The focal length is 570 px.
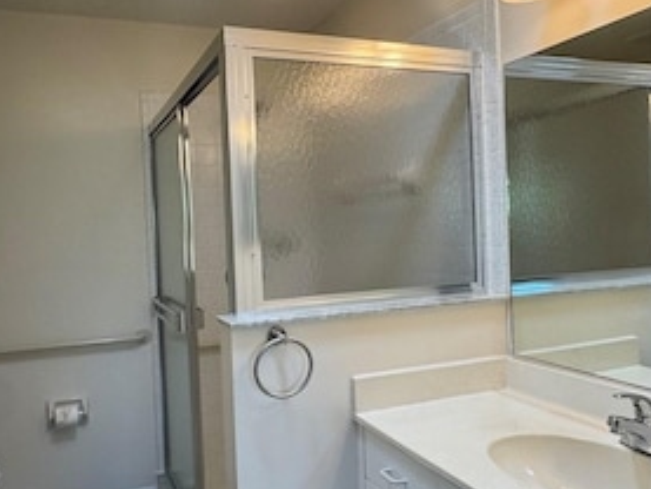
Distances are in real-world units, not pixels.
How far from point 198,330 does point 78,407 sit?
3.51 ft

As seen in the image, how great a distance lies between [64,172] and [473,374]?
2198mm

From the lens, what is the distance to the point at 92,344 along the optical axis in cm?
288

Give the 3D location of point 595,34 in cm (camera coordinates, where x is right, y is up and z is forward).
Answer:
(74, 58, 159)

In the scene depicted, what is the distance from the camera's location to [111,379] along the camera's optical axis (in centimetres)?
294

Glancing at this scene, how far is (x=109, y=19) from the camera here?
2876 mm

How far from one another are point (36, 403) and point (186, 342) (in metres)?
0.97

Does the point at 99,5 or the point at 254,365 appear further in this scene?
the point at 99,5

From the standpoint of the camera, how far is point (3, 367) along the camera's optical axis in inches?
107

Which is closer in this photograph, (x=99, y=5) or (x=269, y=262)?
(x=269, y=262)

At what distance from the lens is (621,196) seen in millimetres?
1629

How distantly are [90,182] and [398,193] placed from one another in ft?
5.75

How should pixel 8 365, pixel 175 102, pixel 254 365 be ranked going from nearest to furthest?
pixel 254 365
pixel 175 102
pixel 8 365

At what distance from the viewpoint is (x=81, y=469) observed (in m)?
2.86

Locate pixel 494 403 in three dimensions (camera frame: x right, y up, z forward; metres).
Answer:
(0.52, -0.49, 1.78)

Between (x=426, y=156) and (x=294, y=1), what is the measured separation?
4.38 ft

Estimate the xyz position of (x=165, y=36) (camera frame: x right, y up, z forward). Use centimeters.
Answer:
(-87, 111, 300)

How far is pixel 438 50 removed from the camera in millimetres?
1908

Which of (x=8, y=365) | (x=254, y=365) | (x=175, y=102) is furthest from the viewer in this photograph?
(x=8, y=365)

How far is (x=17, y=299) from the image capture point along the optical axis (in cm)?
275

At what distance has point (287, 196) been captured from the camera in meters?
1.75

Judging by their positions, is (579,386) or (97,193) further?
(97,193)

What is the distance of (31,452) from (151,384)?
0.65 meters
